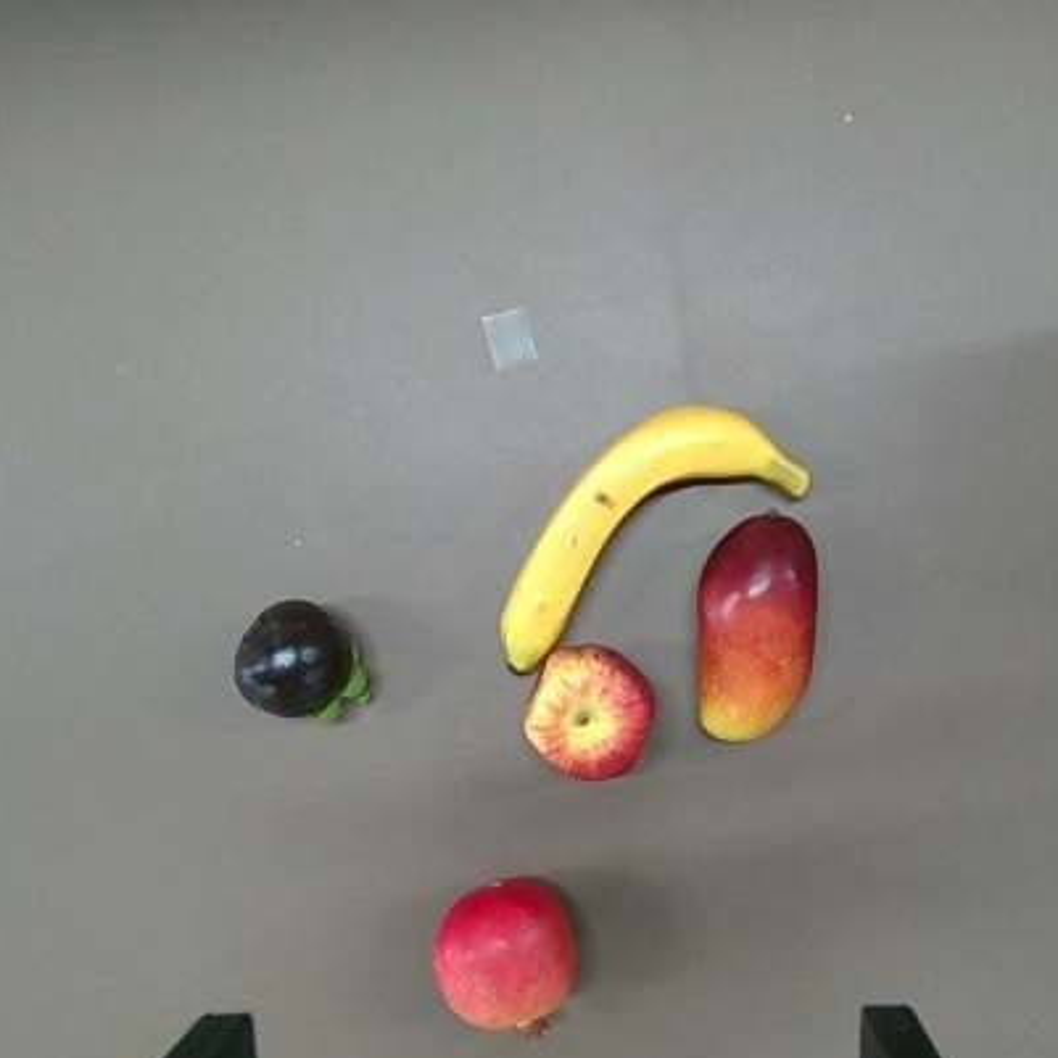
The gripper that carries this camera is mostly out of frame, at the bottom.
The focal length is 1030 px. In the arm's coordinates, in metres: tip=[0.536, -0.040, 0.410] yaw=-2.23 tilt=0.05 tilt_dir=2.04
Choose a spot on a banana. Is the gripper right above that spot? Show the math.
Banana: at (695, 441)
Going straight down, the gripper lands at: (626, 671)
Error right in the picture ≈ 0.037 m
Error up in the picture ≈ 0.119 m
Picture right, in the arm's axes = (cos(yaw), sin(yaw)) = (cos(-2.23), sin(-2.23)) = (-0.612, -0.790)
Picture up, in the arm's axes = (-sin(yaw), cos(yaw)) = (0.790, -0.612)
Move = error right * picture right + error up * picture up = 0.037 * (-0.612, -0.790) + 0.119 * (0.790, -0.612) = (0.071, -0.102) m
Target = tip + move = (0.536, -0.040) + (0.071, -0.102) = (0.607, -0.142) m
Length of the move = sqrt(0.071^2 + (-0.102)^2) = 0.124 m
Lined up (within 0.02 m)? 0.124 >= 0.02, so no
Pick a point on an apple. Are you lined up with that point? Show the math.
Apple: at (589, 711)
Going straight down, the gripper lands at: (626, 671)
Error right in the picture ≈ -0.019 m
Error up in the picture ≈ -0.018 m
Picture right, in the arm's axes = (cos(yaw), sin(yaw)) = (cos(-2.23), sin(-2.23)) = (-0.612, -0.790)
Picture up, in the arm's axes = (-sin(yaw), cos(yaw)) = (0.790, -0.612)
Move = error right * picture right + error up * picture up = -0.019 * (-0.612, -0.790) + (-0.018) * (0.790, -0.612) = (-0.003, 0.026) m
Target = tip + move = (0.536, -0.040) + (-0.003, 0.026) = (0.533, -0.014) m
Length of the move = sqrt((-0.003)^2 + 0.026^2) = 0.026 m
Lined up (within 0.02 m)? 0.026 >= 0.02, so no
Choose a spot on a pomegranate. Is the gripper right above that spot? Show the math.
Pomegranate: at (502, 937)
Going straight down, the gripper lands at: (626, 671)
Error right in the picture ≈ -0.067 m
Error up in the picture ≈ -0.138 m
Picture right, in the arm's axes = (cos(yaw), sin(yaw)) = (cos(-2.23), sin(-2.23)) = (-0.612, -0.790)
Picture up, in the arm's axes = (-sin(yaw), cos(yaw)) = (0.790, -0.612)
Move = error right * picture right + error up * picture up = -0.067 * (-0.612, -0.790) + (-0.138) * (0.790, -0.612) = (-0.068, 0.137) m
Target = tip + move = (0.536, -0.040) + (-0.068, 0.137) = (0.468, 0.097) m
Length of the move = sqrt((-0.068)^2 + 0.137^2) = 0.153 m
Lined up (within 0.02 m)? 0.153 >= 0.02, so no
